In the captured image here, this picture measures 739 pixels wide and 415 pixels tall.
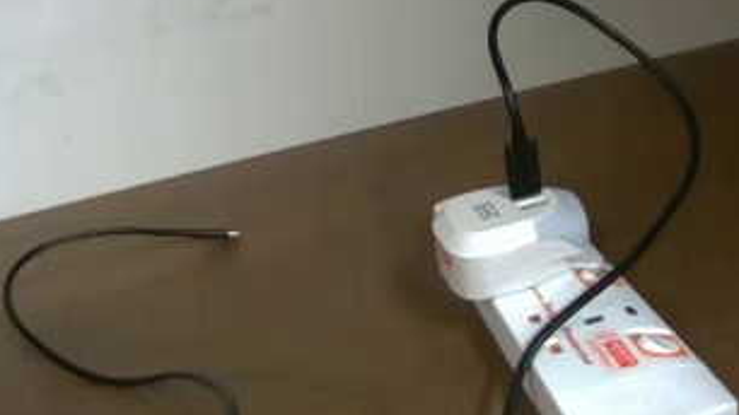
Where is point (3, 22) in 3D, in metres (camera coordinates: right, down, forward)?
(-0.258, -0.130, 0.538)

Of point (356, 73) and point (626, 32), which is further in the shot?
point (626, 32)

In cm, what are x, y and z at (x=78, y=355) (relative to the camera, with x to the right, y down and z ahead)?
(-16.2, 8.3, 42.6)

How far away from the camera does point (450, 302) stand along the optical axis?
417 mm

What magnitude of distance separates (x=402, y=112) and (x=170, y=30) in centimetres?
19.4

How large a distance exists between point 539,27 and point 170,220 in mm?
327

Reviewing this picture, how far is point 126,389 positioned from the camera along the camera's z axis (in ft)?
1.291

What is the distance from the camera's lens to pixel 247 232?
1.704 ft

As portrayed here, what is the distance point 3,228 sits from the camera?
588mm

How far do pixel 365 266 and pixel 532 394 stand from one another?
0.153 metres

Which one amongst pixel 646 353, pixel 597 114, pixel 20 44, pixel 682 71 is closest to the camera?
pixel 646 353

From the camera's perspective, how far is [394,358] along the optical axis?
1.258 ft

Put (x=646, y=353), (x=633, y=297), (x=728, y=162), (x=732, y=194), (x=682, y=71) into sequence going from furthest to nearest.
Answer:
(x=682, y=71), (x=728, y=162), (x=732, y=194), (x=633, y=297), (x=646, y=353)

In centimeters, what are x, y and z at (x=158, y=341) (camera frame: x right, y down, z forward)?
(-11.7, 7.4, 42.6)

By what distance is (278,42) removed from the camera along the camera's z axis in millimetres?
591

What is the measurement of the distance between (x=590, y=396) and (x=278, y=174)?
33.5cm

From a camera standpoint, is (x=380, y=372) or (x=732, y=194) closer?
(x=380, y=372)

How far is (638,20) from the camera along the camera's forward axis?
25.75 inches

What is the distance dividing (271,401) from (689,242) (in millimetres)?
239

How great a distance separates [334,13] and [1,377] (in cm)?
34.4

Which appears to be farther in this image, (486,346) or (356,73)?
(356,73)

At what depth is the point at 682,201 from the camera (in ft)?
1.547

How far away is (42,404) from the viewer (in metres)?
0.394
